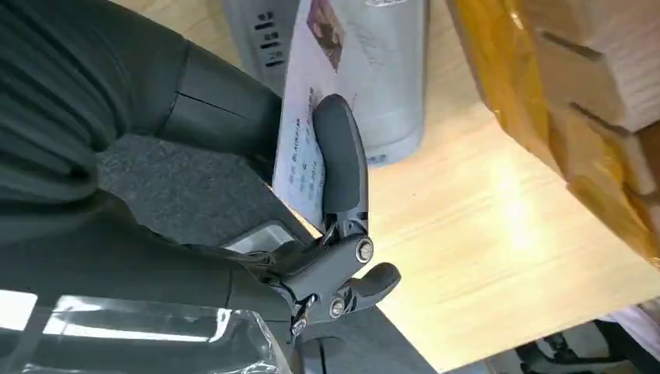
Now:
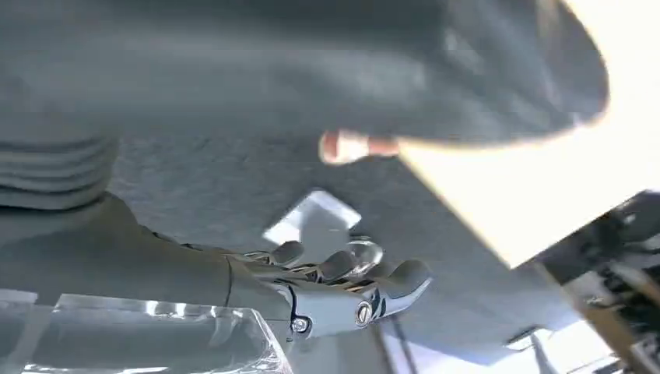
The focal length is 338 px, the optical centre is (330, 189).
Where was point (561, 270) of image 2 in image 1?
hidden
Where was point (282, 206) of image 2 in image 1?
[237, 229]
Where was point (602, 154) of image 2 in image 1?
[533, 300]
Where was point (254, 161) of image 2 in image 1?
[218, 181]
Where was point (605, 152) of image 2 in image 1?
[536, 299]
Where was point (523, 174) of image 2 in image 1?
[460, 306]
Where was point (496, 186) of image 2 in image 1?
[434, 312]
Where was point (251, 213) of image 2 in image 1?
[203, 229]
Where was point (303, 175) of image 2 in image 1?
[265, 205]
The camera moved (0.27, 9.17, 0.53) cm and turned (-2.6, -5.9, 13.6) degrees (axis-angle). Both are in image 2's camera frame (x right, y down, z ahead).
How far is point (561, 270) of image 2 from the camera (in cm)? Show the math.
In image 1: hidden, so can't triangulate
Estimated depth ≈ 199.9 cm
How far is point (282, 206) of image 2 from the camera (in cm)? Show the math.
In image 1: (237, 229)
Lens distortion: small
Without the rotation = (237, 229) rotated by (2.6, 5.9, -13.6) degrees = (283, 229)
Shift in y = 229 - 206 = 23 px
Pixels from centre = 229 - 189 = 40 px
Depth = (focal length * move down - pixels from centre * move ahead) / shift = (338 * 9.17 - 40 * 0.53) / 23 = (3099.46 - 21.2) / 23 = 3078.26 / 23 = 133.8 cm
